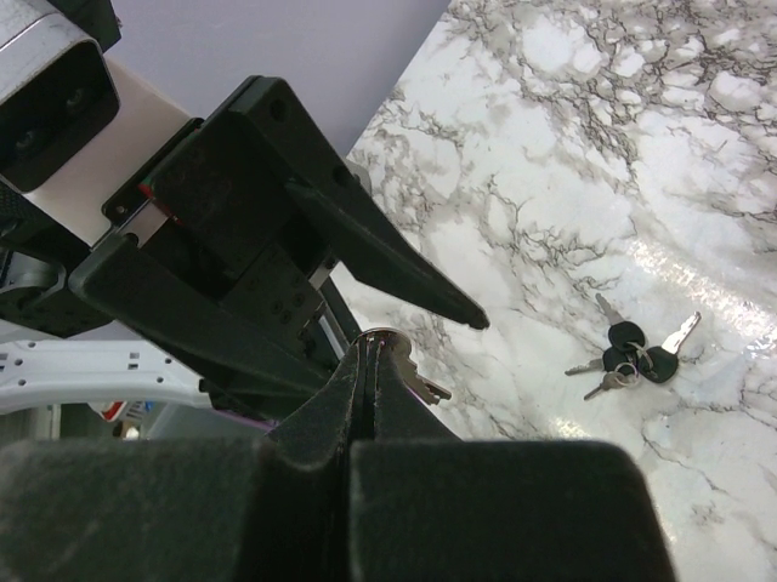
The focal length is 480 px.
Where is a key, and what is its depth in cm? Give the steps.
Location: (664, 364)
Endpoints: (646, 376), (695, 327)
Apparent size = √((695 − 646)² + (376 − 327)²) = 69 px
True size ≈ 4.5 cm
Distance = focal length × true size / apparent size = 480 × 4.5 / 69 = 31.3 cm
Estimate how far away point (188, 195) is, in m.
0.162
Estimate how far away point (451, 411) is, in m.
0.430
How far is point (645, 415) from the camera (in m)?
0.319
